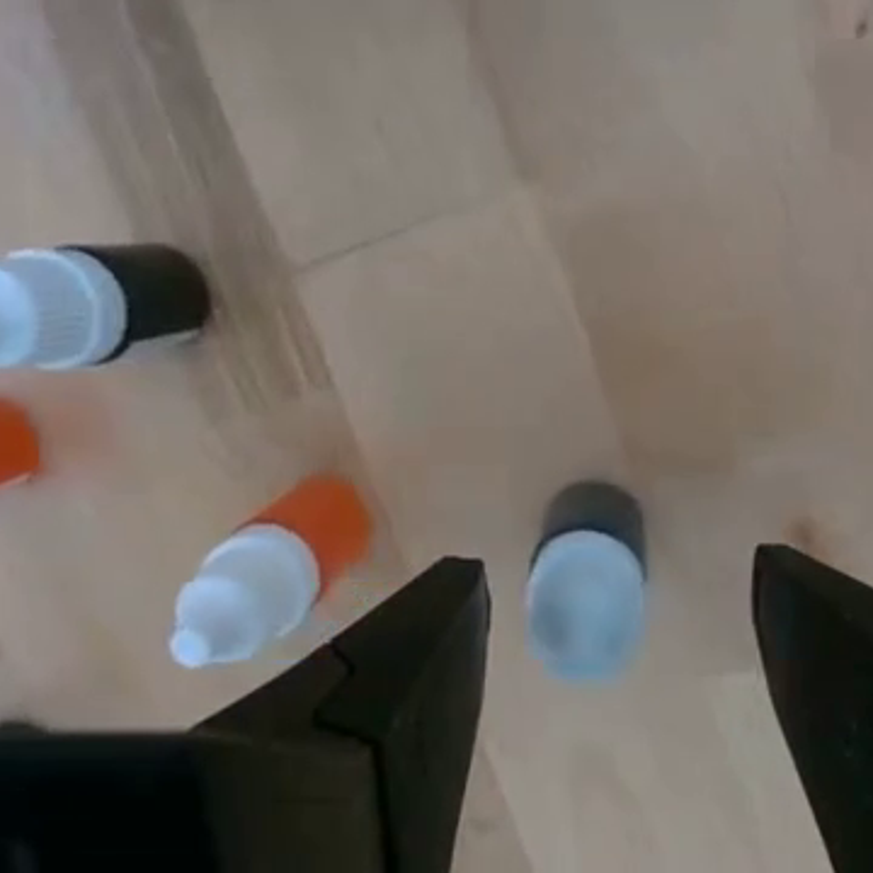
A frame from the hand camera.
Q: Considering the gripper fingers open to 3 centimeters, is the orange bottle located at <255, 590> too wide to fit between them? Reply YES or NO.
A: NO.
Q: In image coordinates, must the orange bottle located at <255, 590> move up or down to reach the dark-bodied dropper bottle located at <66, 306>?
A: up
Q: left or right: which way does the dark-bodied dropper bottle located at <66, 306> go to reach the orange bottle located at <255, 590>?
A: right
